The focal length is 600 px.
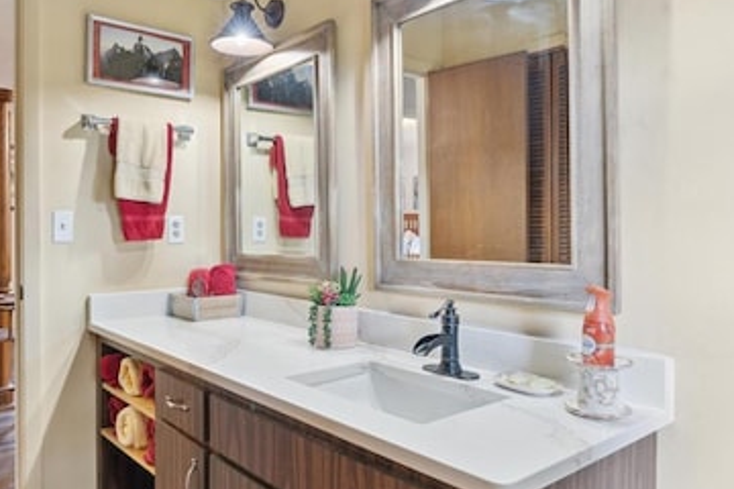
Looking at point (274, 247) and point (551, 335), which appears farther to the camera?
point (274, 247)

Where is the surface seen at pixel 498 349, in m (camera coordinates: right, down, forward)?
(0.33, 0.26, 1.55)

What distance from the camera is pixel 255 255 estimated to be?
2.41 metres

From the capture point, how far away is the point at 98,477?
90.4 inches

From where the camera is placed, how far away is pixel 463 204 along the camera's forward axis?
1.70 metres

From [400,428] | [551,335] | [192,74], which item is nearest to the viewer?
[400,428]

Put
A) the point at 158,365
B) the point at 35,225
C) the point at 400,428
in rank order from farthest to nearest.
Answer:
the point at 35,225, the point at 158,365, the point at 400,428

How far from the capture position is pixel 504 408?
4.18ft

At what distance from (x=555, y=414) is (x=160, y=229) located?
1686mm

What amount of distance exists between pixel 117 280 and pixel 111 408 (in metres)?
0.50

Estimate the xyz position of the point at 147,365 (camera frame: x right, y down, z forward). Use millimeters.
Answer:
(-756, 416, 2029)

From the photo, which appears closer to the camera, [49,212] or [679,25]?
[679,25]

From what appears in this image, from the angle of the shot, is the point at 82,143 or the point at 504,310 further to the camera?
the point at 82,143

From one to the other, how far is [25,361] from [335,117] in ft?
4.64

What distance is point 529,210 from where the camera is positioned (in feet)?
5.04

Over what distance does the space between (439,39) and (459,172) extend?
381 millimetres

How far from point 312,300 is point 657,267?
38.1 inches

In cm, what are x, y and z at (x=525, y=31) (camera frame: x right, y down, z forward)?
(39, -53, 153)

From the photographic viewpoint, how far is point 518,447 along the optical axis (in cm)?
105

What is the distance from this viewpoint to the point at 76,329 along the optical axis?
2215 mm

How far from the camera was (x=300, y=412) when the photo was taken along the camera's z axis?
1224mm

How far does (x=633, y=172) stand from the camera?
1357mm

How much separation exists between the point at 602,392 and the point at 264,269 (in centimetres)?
144
